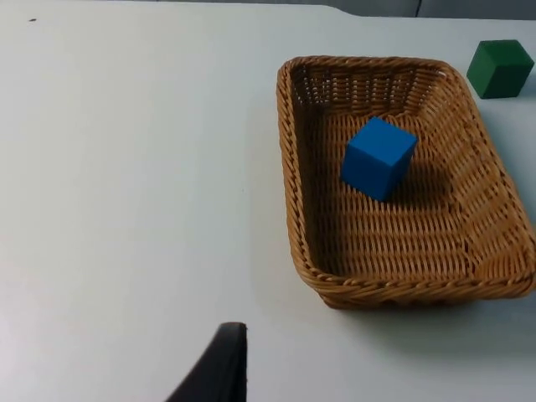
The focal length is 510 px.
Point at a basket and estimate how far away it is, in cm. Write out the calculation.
Location: (450, 239)
Endpoints: (284, 186), (505, 171)
Size in pixels = sqrt((505 - 284)^2 + (186 - 171)^2) = 222 px
Real size ≈ 19.8 cm
Distance = focal length * real size / size in pixels = 510 * 19.8 / 222 = 45.5 cm
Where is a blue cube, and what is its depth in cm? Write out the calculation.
Location: (378, 154)
Endpoints: (361, 190), (393, 125)
Size in pixels = sqrt((393 - 361)^2 + (190 - 125)^2) = 72 px
Real size ≈ 6.9 cm
Distance = focal length * real size / size in pixels = 510 * 6.9 / 72 = 48.9 cm
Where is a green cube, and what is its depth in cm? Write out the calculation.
Location: (501, 64)
Endpoints: (484, 98), (513, 40)
Size in pixels = sqrt((513 - 484)^2 + (98 - 40)^2) = 65 px
Real size ≈ 7.7 cm
Distance = focal length * real size / size in pixels = 510 * 7.7 / 65 = 60.4 cm
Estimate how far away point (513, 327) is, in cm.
44.2
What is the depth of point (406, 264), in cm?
46.6
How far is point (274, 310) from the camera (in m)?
0.441
